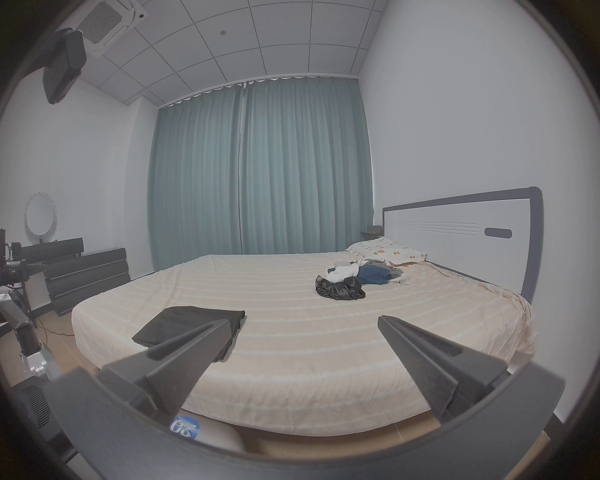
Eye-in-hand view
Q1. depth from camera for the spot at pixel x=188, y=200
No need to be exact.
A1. about 1.9 metres

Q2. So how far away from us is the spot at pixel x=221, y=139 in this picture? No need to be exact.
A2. about 1.8 metres

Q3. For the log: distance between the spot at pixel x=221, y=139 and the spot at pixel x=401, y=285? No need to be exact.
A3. about 2.5 metres

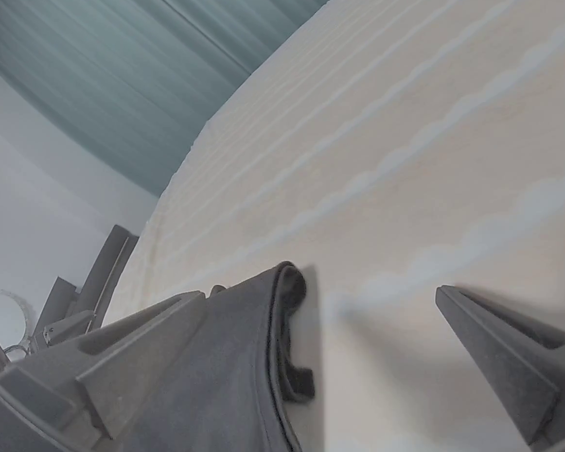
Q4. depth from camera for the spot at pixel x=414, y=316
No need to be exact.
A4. about 0.1 metres

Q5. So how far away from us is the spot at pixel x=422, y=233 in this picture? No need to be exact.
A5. about 0.1 metres

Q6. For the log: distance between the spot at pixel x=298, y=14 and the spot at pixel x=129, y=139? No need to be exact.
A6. about 1.7 metres

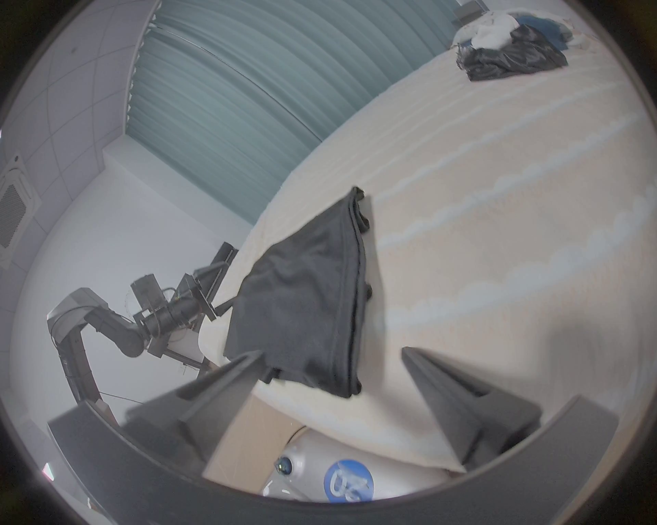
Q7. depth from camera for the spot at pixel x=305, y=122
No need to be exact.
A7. about 1.3 metres

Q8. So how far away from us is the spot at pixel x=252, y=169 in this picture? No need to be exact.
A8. about 1.8 metres

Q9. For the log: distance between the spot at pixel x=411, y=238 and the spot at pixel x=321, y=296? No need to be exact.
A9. about 0.1 metres

